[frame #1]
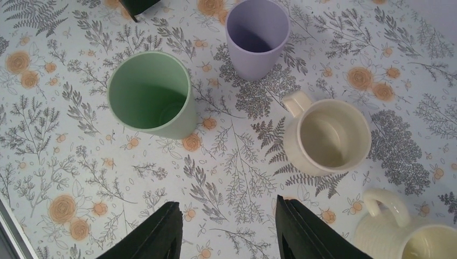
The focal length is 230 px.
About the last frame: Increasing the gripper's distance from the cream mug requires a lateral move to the left.
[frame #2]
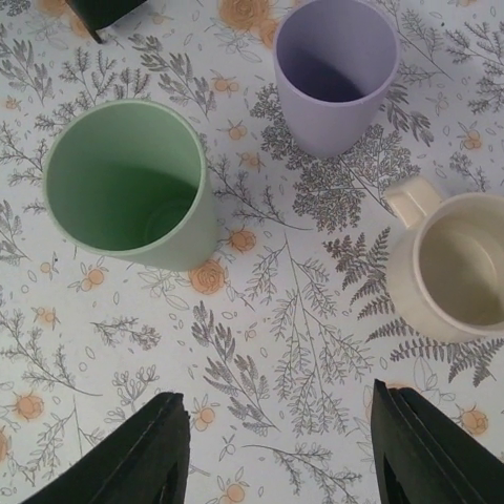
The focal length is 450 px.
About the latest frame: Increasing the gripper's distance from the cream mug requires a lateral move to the left.
